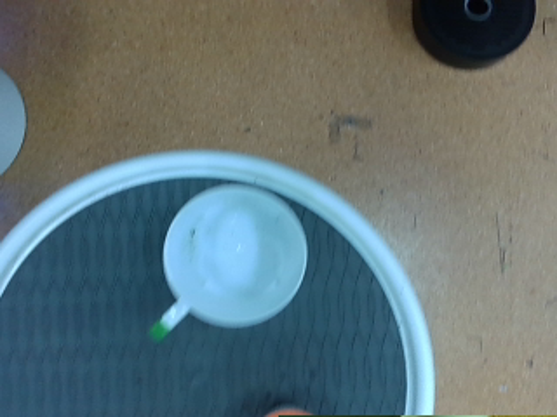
1. Pick the farther one: the surface at column 214, row 317 or the surface at column 253, row 33.
The surface at column 253, row 33
2. Find how much deeper the surface at column 453, row 324 is than the surface at column 169, row 384 in this image. (Unit: mm)
188 mm
3. Give me the range from the camera to the surface at column 423, row 99. (Unit: mm)
551 mm
4. Checking: how far is the surface at column 401, row 136 from my camera right now (mm)?
546 mm
